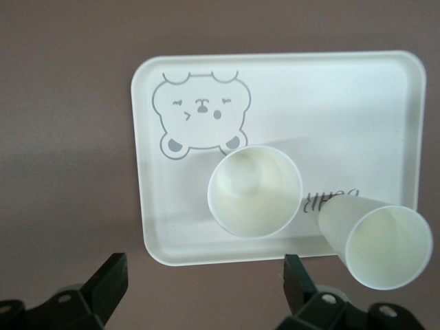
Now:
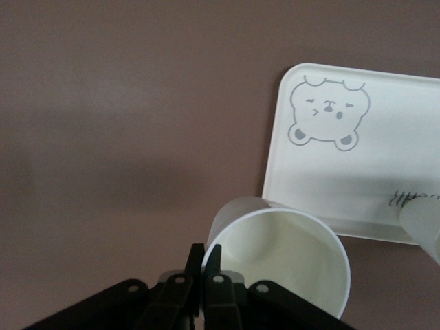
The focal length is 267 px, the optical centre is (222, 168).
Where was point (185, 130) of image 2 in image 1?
[31, 166]
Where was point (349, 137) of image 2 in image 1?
[236, 138]
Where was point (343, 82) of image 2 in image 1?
[212, 73]
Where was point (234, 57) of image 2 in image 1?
[72, 65]
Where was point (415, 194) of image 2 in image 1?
[331, 193]
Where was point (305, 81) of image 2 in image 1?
[165, 80]
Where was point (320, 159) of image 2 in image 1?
[207, 172]
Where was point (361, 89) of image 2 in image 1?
[236, 78]
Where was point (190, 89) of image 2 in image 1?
[25, 112]
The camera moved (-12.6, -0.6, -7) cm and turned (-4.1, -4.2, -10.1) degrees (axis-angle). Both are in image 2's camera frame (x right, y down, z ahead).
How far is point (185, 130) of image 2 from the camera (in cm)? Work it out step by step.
In image 1: (31, 166)
Lens distortion: small
Corrected for the turn = (31, 166) rotated by (4.1, 4.2, 10.1) degrees = (63, 117)
Disparity in x = 63 - 185 = -122 px
Pixels from centre = 63 - 222 = -159 px
Depth = (focal length · move right - pixels from centre · move ahead) / disparity = (267 · (-12.6) - (-159) · (-7)) / (-122) = (-3364.2 - 1113) / (-122) = -4477.2 / (-122) = 36.7 cm
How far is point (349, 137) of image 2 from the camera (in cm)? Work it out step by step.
In image 1: (236, 138)
Lens distortion: small
Corrected for the turn = (236, 138) rotated by (4.1, 4.2, 10.1) degrees = (263, 123)
Disparity in x = 263 - 349 = -86 px
Pixels from centre = 263 - 222 = 41 px
Depth = (focal length · move right - pixels from centre · move ahead) / disparity = (267 · (-12.6) - 41 · (-7)) / (-86) = (-3364.2 - (-287)) / (-86) = -3077.2 / (-86) = 35.8 cm
